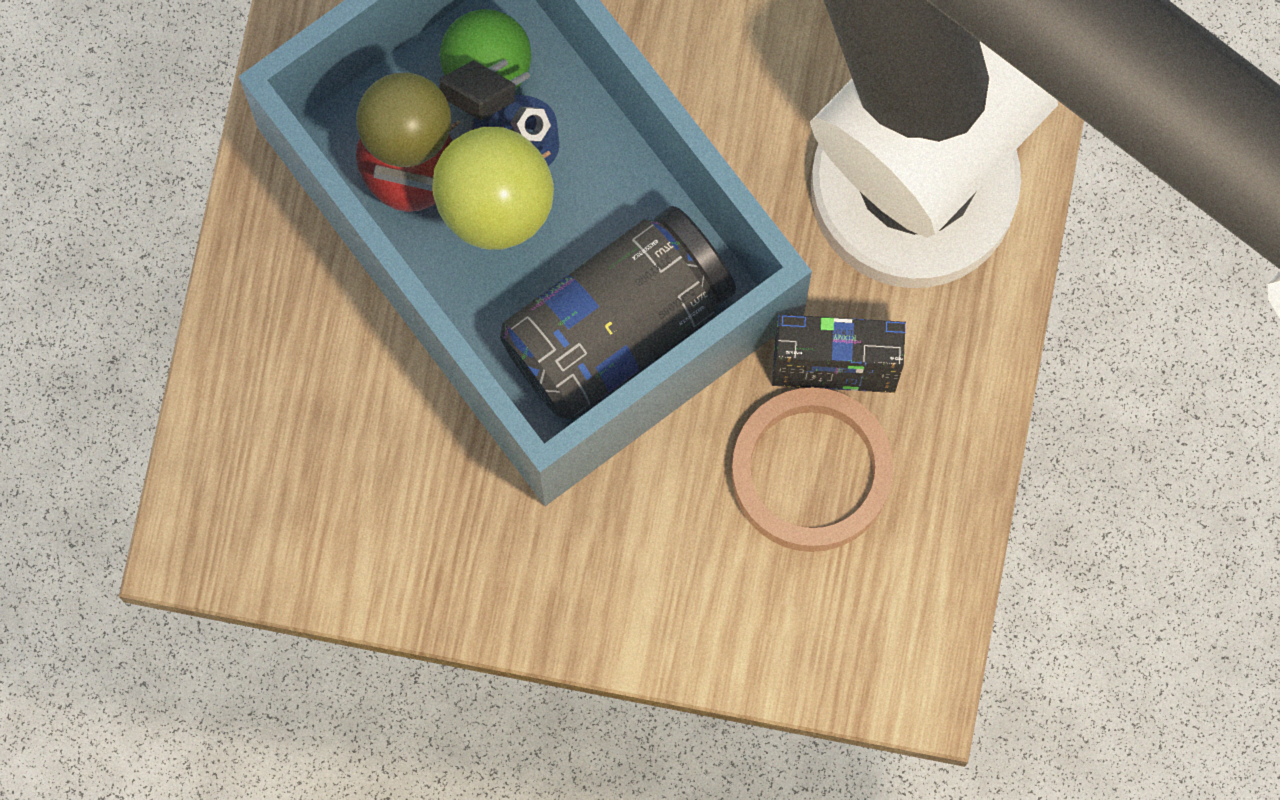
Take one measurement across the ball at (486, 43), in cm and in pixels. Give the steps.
Real span ≈ 5.4 cm
Edge pixels: (442, 40), (530, 46)
Span in the image = √((530 − 442)² + (46 − 40)²) = 88 px
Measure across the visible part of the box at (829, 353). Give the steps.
Real span ≈ 7.7 cm
Edge pixels: (774, 350), (903, 357)
Span in the image = √((903 − 774)² + (357 − 350)²) = 129 px
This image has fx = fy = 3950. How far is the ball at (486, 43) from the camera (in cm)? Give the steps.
Depth = focal length × real span ÷ span in the image = 3950 × 5.4 ÷ 88 = 242.4 cm
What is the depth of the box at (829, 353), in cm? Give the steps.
Depth = focal length × real span ÷ span in the image = 3950 × 7.7 ÷ 129 = 235.8 cm
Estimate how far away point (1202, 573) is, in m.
3.259
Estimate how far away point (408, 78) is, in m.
2.359
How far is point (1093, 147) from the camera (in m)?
3.329
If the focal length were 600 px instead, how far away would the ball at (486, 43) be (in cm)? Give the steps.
Depth = focal length × real span ÷ span in the image = 600 × 5.4 ÷ 88 = 36.8 cm
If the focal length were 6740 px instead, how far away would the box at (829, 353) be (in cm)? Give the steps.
Depth = focal length × real span ÷ span in the image = 6740 × 7.7 ÷ 129 = 402.3 cm
